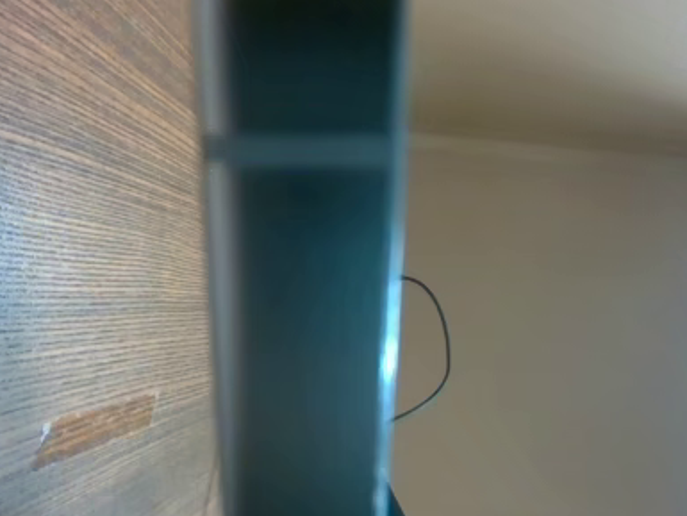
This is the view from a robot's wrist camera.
1. Identify whichever of the phone @ (295, 275) and the surface at (439, 161) lies farther from the camera.
the surface at (439, 161)
2. For this image, is the camera closer to the surface at (50, 240) or not, when compared with the surface at (416, 81)? Yes or no?
yes
3. Which has the lower depth value, the surface at (468, 66) or the surface at (684, 234)?
the surface at (468, 66)
